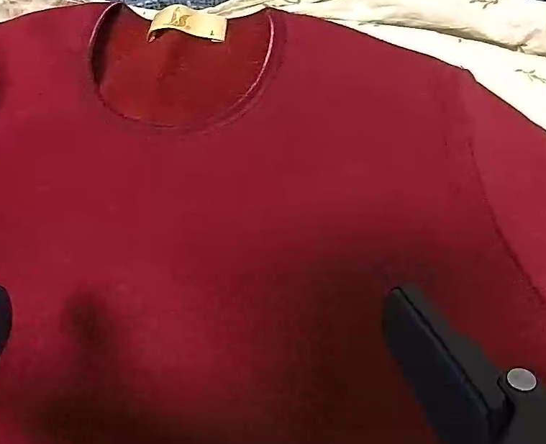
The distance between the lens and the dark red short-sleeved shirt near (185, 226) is 0.158 metres.
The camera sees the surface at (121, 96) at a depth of 0.198 metres.
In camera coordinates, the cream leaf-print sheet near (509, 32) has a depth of 0.246 metres.
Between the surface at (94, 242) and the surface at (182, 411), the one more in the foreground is the surface at (182, 411).
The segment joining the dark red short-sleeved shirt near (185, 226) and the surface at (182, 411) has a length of 0.066 metres.
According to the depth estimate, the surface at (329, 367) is 0.133 metres from the camera.
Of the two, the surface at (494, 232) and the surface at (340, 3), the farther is the surface at (340, 3).
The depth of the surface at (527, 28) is 0.245 metres.
